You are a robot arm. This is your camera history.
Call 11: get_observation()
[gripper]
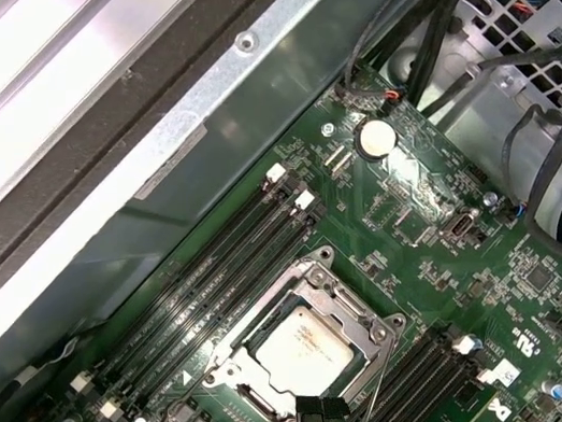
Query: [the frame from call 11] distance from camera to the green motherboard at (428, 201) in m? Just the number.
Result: 0.241
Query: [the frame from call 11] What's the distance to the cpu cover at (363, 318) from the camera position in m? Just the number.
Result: 0.233
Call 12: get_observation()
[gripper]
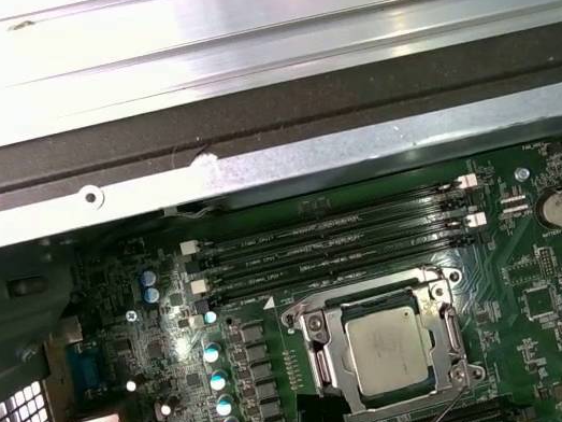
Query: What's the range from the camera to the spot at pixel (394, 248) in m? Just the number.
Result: 0.232
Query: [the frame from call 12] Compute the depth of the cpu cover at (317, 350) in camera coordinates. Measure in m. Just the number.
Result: 0.225
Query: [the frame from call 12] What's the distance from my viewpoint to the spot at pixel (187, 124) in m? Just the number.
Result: 0.083
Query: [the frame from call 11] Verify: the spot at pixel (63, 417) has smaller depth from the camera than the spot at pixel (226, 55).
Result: no
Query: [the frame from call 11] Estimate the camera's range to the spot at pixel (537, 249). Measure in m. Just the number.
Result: 0.241
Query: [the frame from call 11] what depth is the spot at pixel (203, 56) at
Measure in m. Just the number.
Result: 0.091
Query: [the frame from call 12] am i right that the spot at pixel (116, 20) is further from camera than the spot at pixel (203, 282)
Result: yes
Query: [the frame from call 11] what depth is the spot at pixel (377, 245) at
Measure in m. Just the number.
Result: 0.239
